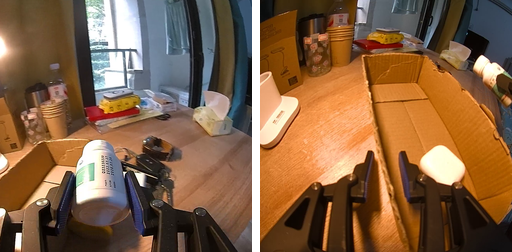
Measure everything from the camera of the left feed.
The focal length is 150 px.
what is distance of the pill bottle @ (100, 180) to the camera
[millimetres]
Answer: Approx. 91 mm
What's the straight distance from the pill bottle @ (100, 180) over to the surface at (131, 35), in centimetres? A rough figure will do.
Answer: Approx. 264 cm
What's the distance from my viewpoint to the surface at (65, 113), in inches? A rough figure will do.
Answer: Approx. 16 in
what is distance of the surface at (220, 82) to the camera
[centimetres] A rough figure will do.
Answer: Approx. 90 cm
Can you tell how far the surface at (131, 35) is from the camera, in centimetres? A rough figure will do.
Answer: Approx. 221 cm
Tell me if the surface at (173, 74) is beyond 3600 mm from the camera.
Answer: No
